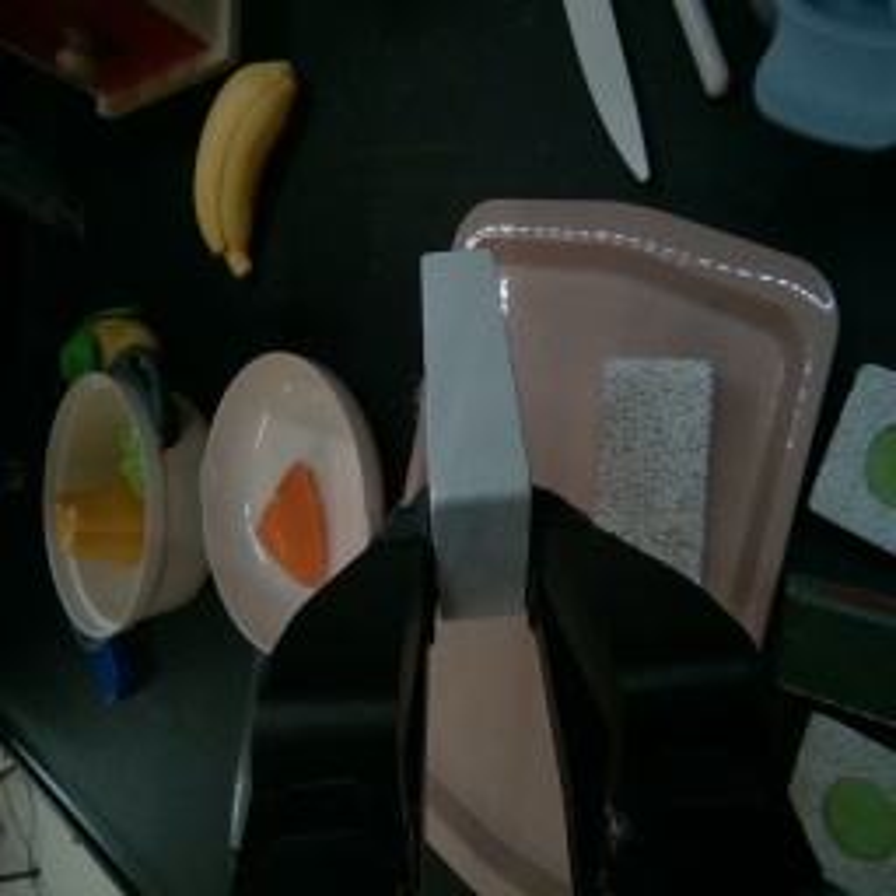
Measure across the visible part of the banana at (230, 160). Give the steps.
Real size ≈ 3.8 cm
Edge pixels: (196, 151), (264, 169)
Apparent size = √((264 − 196)² + (169 − 151)²) = 70 px
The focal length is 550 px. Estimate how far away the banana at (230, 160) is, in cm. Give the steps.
Distance = focal length × real size / apparent size = 550 × 3.8 / 70 = 29.9 cm
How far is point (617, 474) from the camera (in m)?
0.20
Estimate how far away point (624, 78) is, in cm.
21.0
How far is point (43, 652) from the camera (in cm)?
49.3
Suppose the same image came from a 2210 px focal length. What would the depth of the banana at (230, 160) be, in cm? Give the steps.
Distance = focal length × real size / apparent size = 2210 × 3.8 / 70 = 120.0 cm
